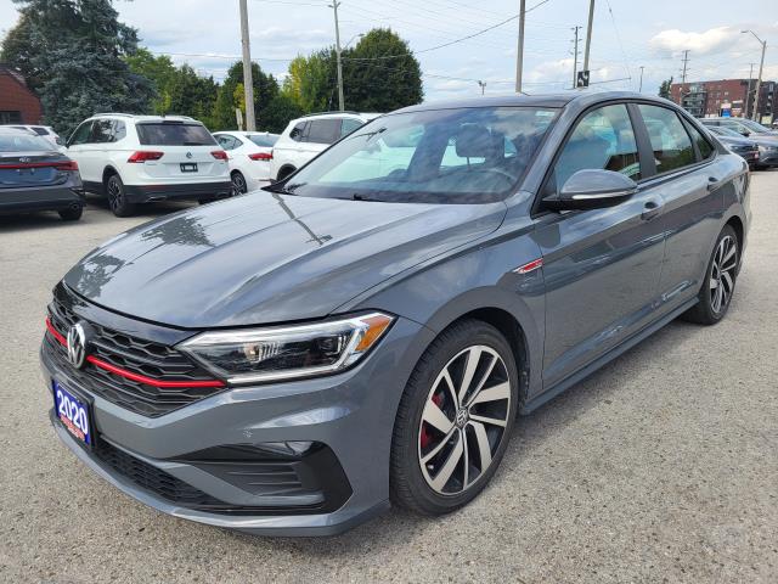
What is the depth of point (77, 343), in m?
1.816
